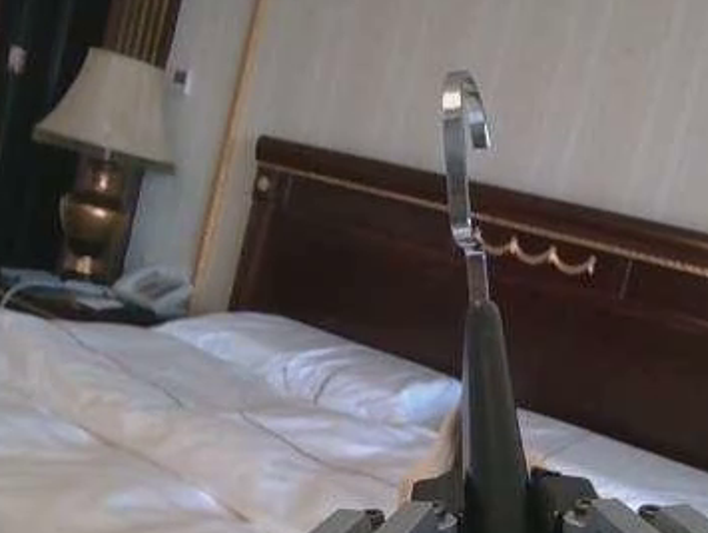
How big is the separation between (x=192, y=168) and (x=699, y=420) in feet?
6.067

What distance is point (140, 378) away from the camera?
149.9 centimetres

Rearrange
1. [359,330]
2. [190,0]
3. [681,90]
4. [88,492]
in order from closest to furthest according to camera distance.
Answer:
[88,492], [681,90], [359,330], [190,0]

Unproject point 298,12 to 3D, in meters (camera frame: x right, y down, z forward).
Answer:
(-0.169, -0.802, 2.589)

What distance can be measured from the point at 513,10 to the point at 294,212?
87.5 cm

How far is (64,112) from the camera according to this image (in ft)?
8.526

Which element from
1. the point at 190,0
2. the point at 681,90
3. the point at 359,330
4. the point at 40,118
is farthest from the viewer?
the point at 40,118

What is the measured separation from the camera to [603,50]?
2.002 metres

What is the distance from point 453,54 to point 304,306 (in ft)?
2.817

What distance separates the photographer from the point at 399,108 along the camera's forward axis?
2.339 meters

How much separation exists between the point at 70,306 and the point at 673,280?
1628 millimetres

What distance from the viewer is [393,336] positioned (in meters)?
2.233

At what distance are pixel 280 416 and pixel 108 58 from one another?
1666mm

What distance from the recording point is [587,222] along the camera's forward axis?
6.321ft

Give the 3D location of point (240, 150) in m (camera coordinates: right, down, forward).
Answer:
(-0.364, -0.377, 2.678)

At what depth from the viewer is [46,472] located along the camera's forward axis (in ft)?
3.631

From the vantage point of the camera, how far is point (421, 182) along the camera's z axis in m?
2.214

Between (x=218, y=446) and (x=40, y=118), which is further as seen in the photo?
(x=40, y=118)

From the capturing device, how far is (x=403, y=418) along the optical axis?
176.2 cm

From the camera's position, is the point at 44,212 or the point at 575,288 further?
the point at 44,212

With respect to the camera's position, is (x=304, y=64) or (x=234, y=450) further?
(x=304, y=64)

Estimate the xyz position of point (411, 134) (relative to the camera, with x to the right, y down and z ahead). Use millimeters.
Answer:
(173, -381, 2309)

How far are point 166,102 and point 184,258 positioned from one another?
0.562 metres
